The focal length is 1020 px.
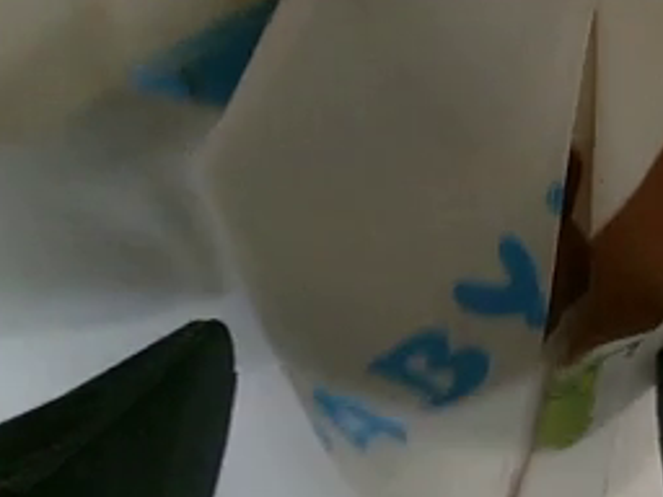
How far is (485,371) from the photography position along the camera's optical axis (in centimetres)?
12.1

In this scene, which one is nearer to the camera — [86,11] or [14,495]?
[14,495]

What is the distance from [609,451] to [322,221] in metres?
0.058

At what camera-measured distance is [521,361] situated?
120 mm

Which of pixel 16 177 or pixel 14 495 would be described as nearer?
pixel 14 495

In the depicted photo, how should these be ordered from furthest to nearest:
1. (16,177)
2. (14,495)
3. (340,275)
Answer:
(16,177)
(340,275)
(14,495)

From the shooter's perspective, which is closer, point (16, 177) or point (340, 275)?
point (340, 275)

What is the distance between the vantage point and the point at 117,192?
142mm

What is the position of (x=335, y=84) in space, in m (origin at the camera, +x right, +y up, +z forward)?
(0.001, 0.016, 0.102)

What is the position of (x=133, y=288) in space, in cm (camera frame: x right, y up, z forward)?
(-2.8, -0.6, 15.4)

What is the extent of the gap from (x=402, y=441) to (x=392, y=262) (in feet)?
0.097

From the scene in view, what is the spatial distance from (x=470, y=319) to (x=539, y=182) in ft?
0.063

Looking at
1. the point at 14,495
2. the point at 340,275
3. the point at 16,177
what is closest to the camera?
the point at 14,495

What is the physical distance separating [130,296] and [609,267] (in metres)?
0.073

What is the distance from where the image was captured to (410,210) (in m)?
0.109

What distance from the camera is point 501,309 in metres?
0.116

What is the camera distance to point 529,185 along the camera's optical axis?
107 mm

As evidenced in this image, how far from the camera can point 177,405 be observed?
131 millimetres

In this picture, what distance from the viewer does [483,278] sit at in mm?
113

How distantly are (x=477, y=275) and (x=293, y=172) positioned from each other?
0.023 metres

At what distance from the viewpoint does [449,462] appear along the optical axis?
133mm

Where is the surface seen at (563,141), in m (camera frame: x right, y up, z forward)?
(0.024, 0.011, 0.105)
